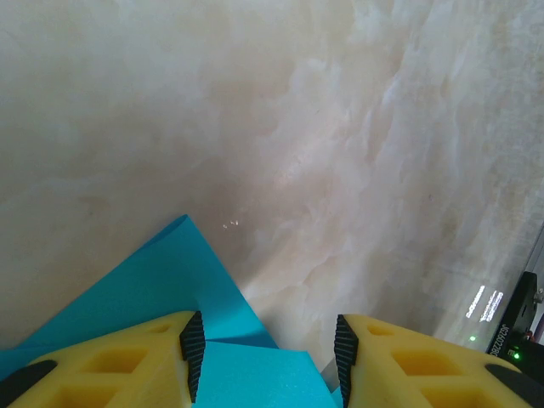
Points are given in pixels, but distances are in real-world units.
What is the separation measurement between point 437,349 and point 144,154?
0.256ft

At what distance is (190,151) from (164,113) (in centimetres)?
1.1

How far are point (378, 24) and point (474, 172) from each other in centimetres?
13.8

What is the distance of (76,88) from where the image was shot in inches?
2.69

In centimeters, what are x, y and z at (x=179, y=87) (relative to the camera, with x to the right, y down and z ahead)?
(-2.1, -2.9, 8.3)

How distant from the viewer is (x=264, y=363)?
0.363 ft

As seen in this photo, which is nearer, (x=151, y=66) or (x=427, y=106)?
(x=151, y=66)

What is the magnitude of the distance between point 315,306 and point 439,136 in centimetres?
11.6

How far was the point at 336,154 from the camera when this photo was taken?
125mm

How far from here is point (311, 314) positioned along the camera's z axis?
0.426 feet

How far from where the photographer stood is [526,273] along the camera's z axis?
0.356 meters

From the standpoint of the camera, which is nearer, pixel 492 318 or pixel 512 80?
pixel 512 80

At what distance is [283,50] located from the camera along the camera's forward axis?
0.102 metres

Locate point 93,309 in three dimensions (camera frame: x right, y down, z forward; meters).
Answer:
(-0.039, 0.023, 0.075)

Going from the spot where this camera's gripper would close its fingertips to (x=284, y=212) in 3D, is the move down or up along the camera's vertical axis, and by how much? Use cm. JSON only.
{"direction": "up", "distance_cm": 3.2}

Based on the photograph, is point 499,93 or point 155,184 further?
point 499,93

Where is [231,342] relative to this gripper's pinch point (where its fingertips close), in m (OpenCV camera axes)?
(-0.011, 0.007, 0.008)

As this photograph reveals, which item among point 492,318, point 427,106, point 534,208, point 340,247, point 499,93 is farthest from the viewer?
point 534,208

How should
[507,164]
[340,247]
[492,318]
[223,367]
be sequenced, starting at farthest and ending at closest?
[492,318], [507,164], [340,247], [223,367]

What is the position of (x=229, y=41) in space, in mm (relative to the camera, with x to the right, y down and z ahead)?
(-10, -44, 89)

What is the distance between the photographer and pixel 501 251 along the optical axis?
0.288m

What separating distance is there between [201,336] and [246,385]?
1.09 inches

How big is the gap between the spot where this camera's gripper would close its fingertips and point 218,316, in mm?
15

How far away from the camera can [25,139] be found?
0.211 ft

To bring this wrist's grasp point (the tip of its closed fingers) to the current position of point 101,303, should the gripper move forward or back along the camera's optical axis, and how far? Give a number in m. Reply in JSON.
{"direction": "back", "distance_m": 0.018}

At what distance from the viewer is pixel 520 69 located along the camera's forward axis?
249 millimetres

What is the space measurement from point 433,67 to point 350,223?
9.3 cm
